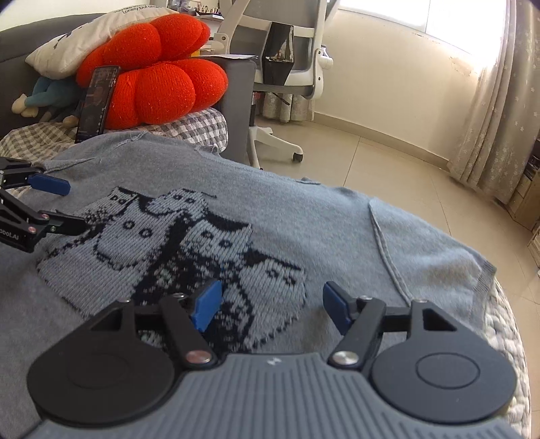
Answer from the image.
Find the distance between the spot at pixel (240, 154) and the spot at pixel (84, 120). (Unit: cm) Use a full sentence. Measured point to point, the spot at pixel (240, 154) and the spot at pixel (84, 120) are 57.3 centimeters apart.
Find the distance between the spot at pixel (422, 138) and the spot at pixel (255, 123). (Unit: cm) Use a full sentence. Measured point to point, the spot at pixel (422, 138) and the spot at pixel (255, 123) are 135.1 centimeters apart.
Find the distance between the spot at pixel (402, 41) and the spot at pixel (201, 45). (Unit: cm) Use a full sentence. Measured point to point, the spot at pixel (402, 41) and the spot at pixel (201, 45) are 172.9 centimeters apart.
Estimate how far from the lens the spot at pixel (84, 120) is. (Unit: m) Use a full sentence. The z-distance from the camera to the spot at pixel (84, 120) is 0.352 meters.
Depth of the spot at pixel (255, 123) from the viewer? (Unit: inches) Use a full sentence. The range from the camera to the spot at pixel (255, 123) is 68.1 inches.
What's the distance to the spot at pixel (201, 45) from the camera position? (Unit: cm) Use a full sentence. Along the camera's viewing axis, the spot at pixel (201, 45) is 53.0 centimeters out.
